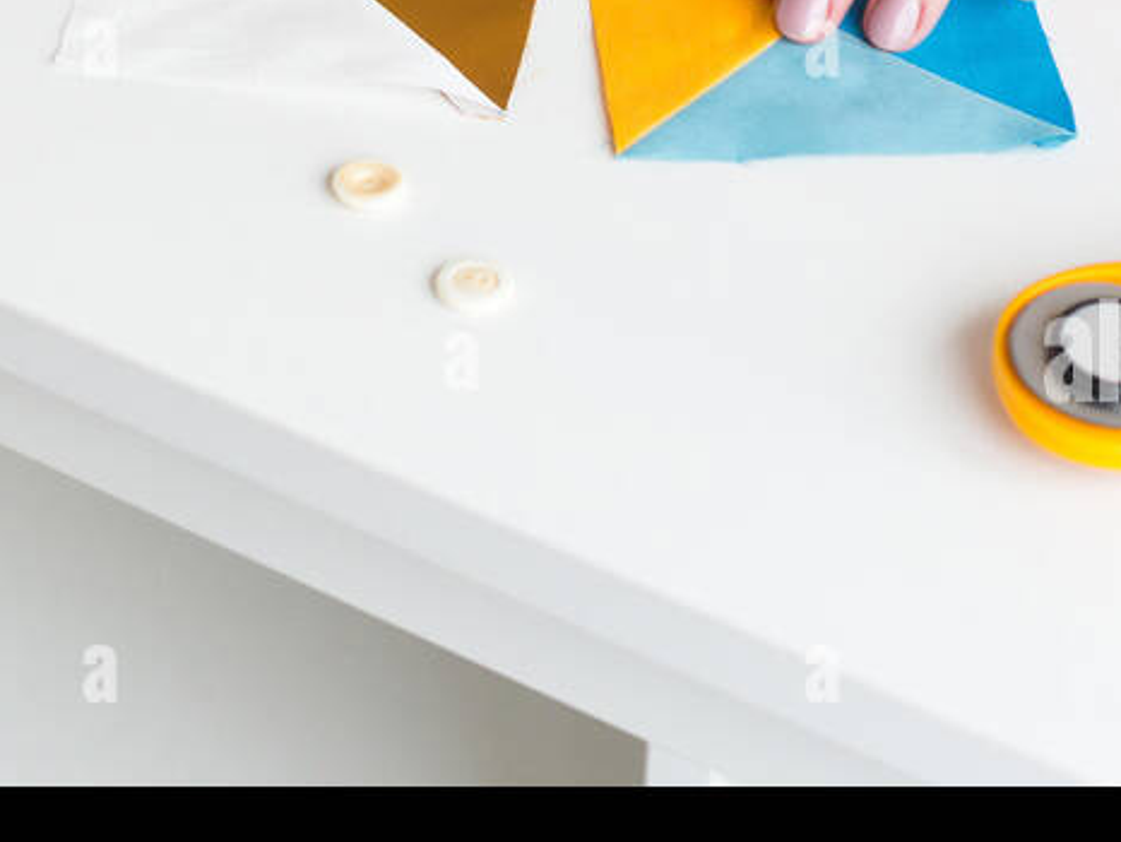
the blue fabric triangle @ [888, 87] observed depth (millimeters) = 1124
